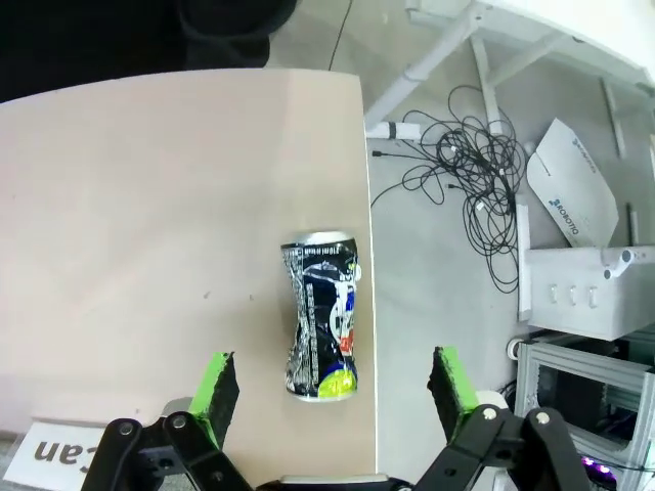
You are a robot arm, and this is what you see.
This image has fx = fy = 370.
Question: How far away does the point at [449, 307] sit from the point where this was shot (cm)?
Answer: About 124.2 centimeters from the camera.

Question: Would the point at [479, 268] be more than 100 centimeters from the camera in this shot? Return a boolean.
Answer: true

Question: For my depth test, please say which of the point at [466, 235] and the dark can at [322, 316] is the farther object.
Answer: The farther one is the point at [466, 235].

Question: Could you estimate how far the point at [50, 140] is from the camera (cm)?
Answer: The point at [50, 140] sits about 23.8 centimeters away.

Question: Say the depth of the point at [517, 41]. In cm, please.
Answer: The point at [517, 41] sits about 136.7 centimeters away.

